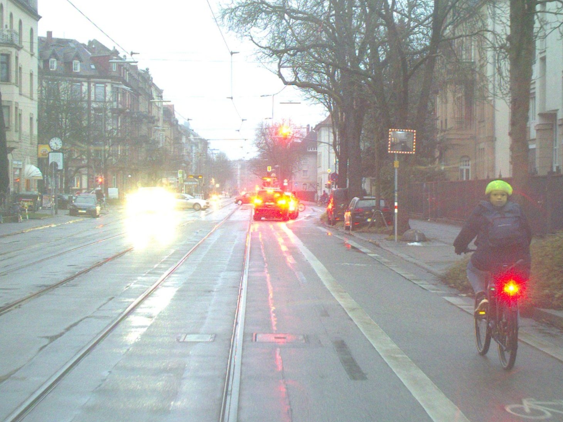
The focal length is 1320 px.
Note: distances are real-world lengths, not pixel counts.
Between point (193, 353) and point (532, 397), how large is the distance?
3616 millimetres

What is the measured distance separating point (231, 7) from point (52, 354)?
1855 inches

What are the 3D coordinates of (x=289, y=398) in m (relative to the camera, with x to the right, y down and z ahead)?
(0.06, 1.41, 9.98)

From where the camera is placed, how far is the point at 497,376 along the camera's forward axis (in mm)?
11413

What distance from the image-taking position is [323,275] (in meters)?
24.8

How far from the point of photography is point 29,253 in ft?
107

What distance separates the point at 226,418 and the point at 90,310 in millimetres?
8206

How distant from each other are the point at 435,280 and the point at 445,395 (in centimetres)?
1494

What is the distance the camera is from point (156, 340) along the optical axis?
13.6 m

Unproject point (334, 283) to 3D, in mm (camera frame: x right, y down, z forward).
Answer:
(900, 1236, 22653)

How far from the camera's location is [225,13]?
191ft

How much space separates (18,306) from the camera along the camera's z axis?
58.0 feet

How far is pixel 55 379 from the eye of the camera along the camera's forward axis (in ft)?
35.6

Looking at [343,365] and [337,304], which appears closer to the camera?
[343,365]

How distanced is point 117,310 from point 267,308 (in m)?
1.98

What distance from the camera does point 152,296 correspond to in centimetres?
1945

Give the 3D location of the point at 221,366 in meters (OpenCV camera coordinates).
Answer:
(-0.54, 1.38, 11.78)

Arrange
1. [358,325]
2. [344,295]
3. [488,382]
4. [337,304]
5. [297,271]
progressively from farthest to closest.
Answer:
[297,271] → [344,295] → [337,304] → [358,325] → [488,382]

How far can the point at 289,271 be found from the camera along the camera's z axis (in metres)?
25.6

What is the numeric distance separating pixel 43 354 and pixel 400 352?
11.5 feet

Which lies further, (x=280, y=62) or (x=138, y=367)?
(x=280, y=62)

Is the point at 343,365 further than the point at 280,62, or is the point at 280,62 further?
the point at 280,62

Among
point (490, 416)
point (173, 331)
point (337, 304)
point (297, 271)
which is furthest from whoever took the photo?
point (297, 271)
